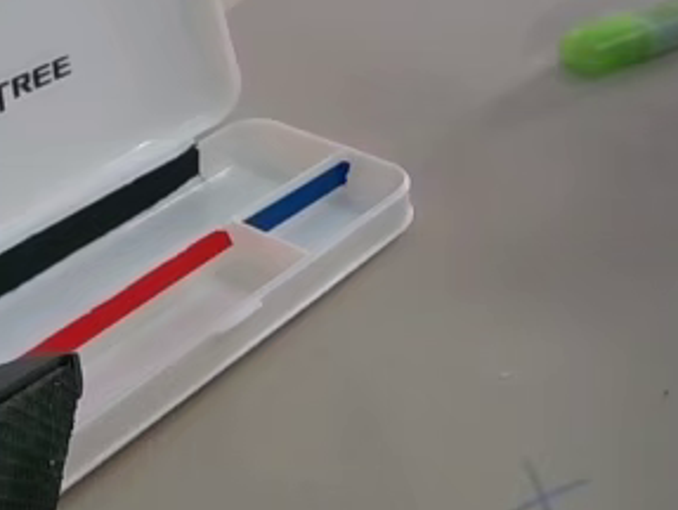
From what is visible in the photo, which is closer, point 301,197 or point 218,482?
point 218,482

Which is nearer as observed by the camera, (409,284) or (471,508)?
(471,508)

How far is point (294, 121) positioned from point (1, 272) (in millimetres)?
134

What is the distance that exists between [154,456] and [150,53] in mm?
154

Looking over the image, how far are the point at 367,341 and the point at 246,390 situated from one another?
0.127 feet

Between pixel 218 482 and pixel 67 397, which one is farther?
pixel 218 482

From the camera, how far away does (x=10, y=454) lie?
0.081 metres

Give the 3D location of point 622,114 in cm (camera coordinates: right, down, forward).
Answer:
(11.1, -5.4, 37.1)

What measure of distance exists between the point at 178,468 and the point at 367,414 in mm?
51

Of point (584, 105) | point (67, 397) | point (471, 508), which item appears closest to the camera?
point (67, 397)

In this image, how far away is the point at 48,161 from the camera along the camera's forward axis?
0.306m

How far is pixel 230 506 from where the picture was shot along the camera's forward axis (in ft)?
0.720

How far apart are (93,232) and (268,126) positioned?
7.8 cm

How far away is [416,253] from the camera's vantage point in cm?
30.2

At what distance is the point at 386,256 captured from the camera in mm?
302

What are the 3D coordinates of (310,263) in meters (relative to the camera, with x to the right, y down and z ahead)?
(-0.009, 0.003, 0.281)

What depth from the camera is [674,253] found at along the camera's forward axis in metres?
0.292

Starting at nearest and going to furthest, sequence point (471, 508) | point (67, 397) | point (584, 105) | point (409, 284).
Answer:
1. point (67, 397)
2. point (471, 508)
3. point (409, 284)
4. point (584, 105)

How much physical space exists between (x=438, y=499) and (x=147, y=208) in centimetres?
16.2

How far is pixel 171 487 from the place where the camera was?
0.225 meters

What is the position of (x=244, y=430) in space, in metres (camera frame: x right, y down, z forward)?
(-0.025, 0.046, 0.240)

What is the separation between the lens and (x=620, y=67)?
0.404 meters

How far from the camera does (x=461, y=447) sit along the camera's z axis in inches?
9.10
